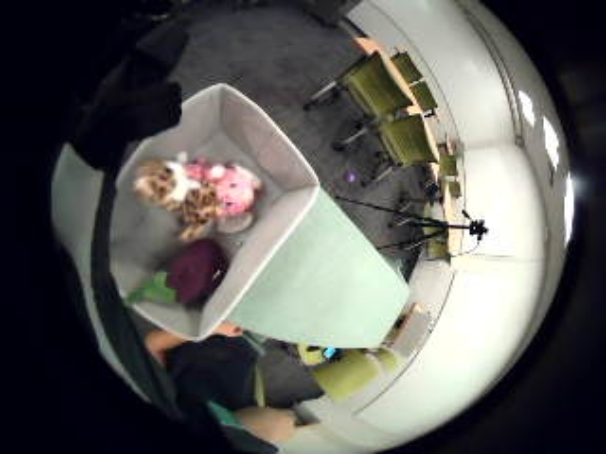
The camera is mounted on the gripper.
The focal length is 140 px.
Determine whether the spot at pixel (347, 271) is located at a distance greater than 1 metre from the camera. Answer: Nope
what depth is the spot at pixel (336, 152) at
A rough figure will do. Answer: As far as I can tell, the spot at pixel (336, 152) is 1.4 metres from the camera.
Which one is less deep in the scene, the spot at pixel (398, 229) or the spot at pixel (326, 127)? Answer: Between the spot at pixel (326, 127) and the spot at pixel (398, 229), the nearer to the camera turns out to be the spot at pixel (326, 127).
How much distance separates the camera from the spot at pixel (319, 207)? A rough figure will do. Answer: From where the picture was taken, the spot at pixel (319, 207) is about 0.4 metres away.
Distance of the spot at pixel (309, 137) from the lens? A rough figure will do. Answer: The distance from the camera to the spot at pixel (309, 137) comes out to 1.2 metres.
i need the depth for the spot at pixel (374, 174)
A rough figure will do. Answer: The estimated depth of the spot at pixel (374, 174) from the camera is 1.6 metres.
